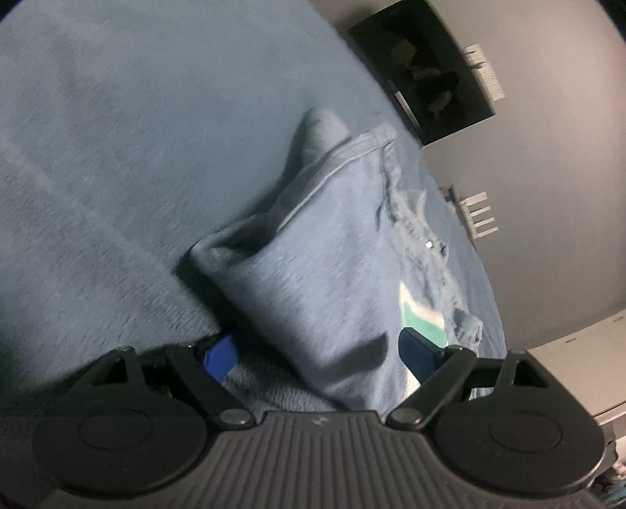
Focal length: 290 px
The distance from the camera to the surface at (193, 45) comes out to 15 centimetres.
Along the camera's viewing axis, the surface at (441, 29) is 102 centimetres out.
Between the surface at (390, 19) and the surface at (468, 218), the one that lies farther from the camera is the surface at (468, 218).
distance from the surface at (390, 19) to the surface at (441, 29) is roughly 26 centimetres
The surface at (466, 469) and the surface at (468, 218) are 195 centimetres apart.
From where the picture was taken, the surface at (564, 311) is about 187 centimetres away.
